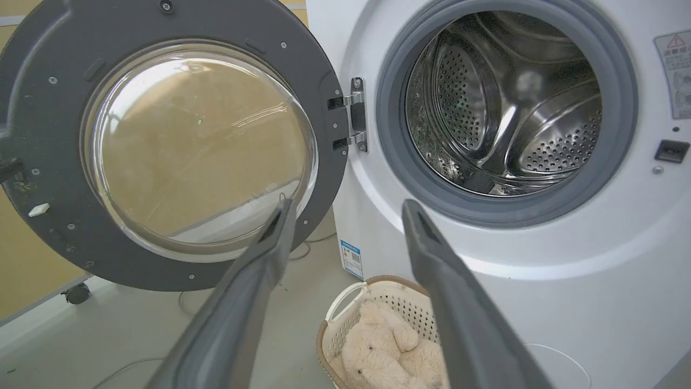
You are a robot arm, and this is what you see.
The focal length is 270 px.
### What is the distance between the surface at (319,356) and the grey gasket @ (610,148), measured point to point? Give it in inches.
Roughly 19 inches in a straight line.

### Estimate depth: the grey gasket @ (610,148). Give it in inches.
Close to 11 inches.

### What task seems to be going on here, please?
Loading or unloading laundry

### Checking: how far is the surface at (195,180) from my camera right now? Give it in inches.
The surface at (195,180) sits about 14 inches away.

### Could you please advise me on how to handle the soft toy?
Grip its soft body gently and lift it slowly so the fabric doesn't snag or tear.

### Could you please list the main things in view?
Washing machine, basket, plush toy, gripper fingers

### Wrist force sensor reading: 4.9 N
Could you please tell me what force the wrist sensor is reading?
4.9 N

